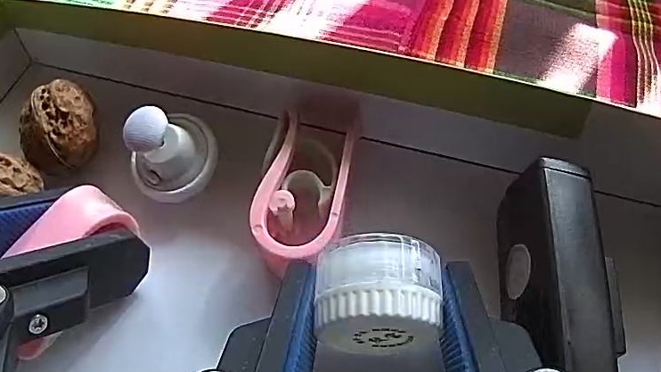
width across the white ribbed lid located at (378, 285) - 2.5 cm
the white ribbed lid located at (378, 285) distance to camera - 10.3 cm
